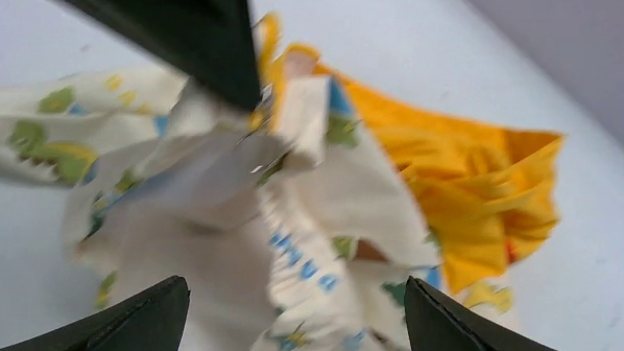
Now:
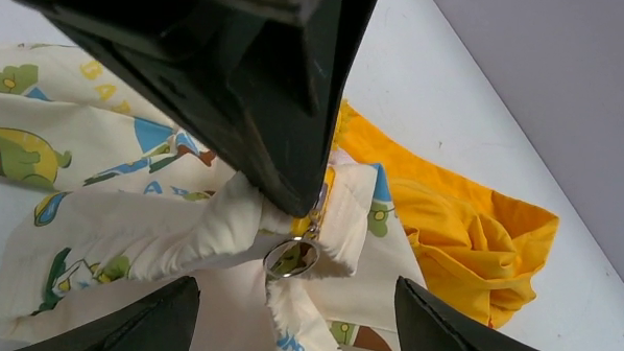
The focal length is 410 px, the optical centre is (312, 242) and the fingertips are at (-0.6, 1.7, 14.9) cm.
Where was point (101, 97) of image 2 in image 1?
[125, 103]
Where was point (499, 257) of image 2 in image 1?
[494, 176]
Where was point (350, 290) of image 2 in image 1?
[341, 205]
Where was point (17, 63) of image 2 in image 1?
[58, 88]
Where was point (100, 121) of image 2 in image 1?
[128, 124]
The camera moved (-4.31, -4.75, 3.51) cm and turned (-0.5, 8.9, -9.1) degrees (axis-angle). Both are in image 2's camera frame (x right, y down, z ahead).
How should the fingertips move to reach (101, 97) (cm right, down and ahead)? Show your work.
Same point in image 1: (125, 103)
Lens distortion: small
Corrected for the turn = (125, 103) rotated by (0.5, -8.9, 9.1) degrees = (69, 51)
Disparity in y = 51 − 97 = -46 px
Pixels from centre = 51 − 242 = -191 px
Depth = (focal length × move down − pixels from centre × move ahead) / disparity = (410 × (-4.75) − (-191) × 3.51) / (-46) = (-1947.5 − (-670.41)) / (-46) = -1277.09 / (-46) = 27.8 cm
Right of the camera ≈ -14.5 cm
Down from the camera ≈ -9.9 cm
From the fingertips = (right, down, depth) − fingertips = (-14.5, -9.9, 27.8) − (-0.6, 1.7, 14.9) = (-13.9, -11.6, 12.9) cm
If I closed now, would that point be between the fingertips? no
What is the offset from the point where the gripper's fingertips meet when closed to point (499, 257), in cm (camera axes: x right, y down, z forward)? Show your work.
Same point in image 1: (494, 176)
Lens distortion: small
Corrected for the turn = (494, 176) rotated by (0.5, -8.9, 9.1) degrees = (430, 199)
Disparity in x = 430 − 499 = -69 px
Pixels from centre = 430 − 312 = 118 px
Depth = (focal length × move right − pixels from centre × move ahead) / disparity = (410 × (-4.31) − 118 × 3.51) / (-69) = (-1767.1 − 414.18) / (-69) = -2181.28 / (-69) = 31.6 cm
Right of the camera = (x − centre x) × depth / focal length = (499 − 312) × 31.6 / 410 = 14.4 cm
Down from the camera = (y − centre y) × depth / focal length = (257 − 242) × 31.6 / 410 = 1.2 cm
From the fingertips = (right, down, depth) − fingertips = (14.4, 1.2, 31.6) − (-0.6, 1.7, 14.9) = (15.0, -0.5, 16.7) cm
If I closed now, would that point be between the fingertips? no
